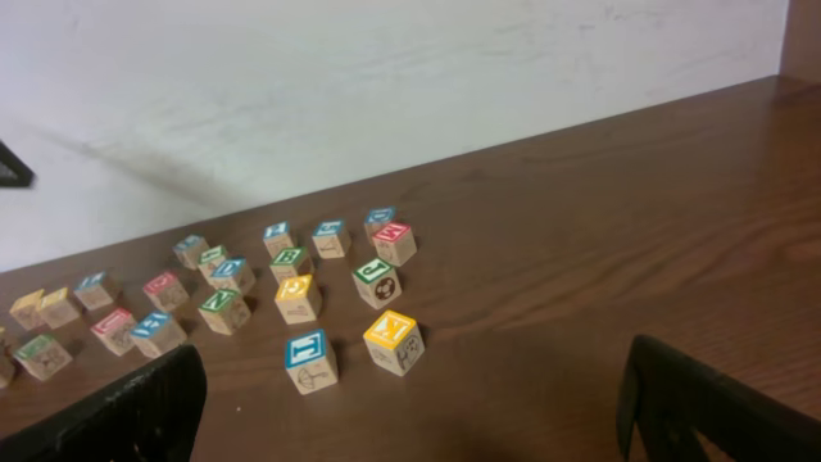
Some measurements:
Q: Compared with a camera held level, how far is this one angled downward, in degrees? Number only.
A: 31
